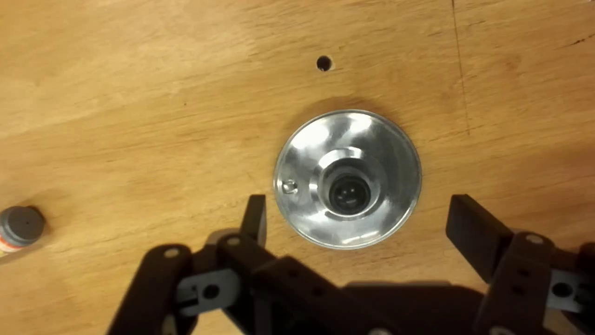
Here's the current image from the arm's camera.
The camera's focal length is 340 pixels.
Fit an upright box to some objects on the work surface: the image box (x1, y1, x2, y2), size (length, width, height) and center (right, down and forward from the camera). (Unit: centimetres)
1. shiny metal pot lid: [273, 109, 421, 249], [9.2, 9.1, 2.8], [3.2, 1.1, 21.7] cm

